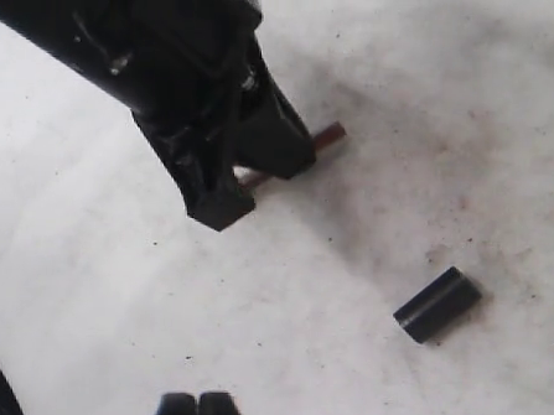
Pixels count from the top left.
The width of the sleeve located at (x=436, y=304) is 0.7 inches.
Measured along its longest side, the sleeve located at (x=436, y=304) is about 1.4 inches.
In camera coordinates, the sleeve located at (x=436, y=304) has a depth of 10.3 inches.
